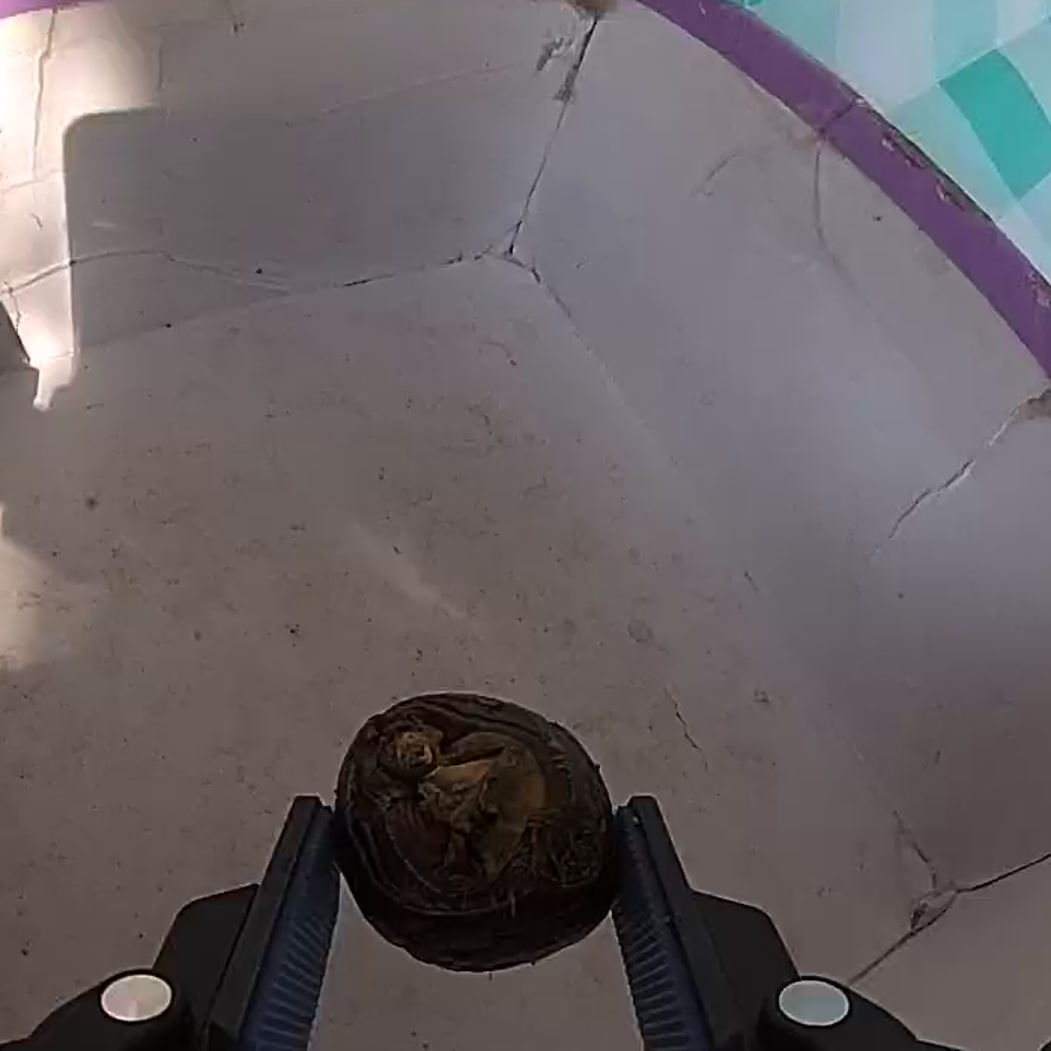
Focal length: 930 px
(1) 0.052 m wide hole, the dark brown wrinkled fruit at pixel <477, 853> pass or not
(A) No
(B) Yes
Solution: B
